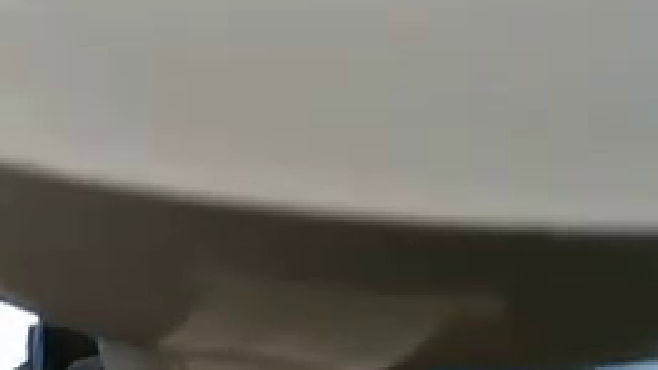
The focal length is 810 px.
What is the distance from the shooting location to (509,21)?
0.163ft

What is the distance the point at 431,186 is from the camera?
4.6cm

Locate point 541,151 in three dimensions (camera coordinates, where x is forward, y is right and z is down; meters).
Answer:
(0.048, 0.011, -0.002)

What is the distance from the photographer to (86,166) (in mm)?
43

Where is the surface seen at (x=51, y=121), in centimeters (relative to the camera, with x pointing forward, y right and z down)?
(4.4, -1.5, -0.4)

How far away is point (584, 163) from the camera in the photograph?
4.8 cm

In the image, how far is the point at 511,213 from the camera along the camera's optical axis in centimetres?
4.6

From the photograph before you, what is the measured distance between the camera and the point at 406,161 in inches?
1.81

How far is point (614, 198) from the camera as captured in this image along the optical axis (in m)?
0.047

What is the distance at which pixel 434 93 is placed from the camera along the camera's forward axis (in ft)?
0.155

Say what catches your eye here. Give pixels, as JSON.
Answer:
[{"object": "globe", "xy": [248, 58]}]
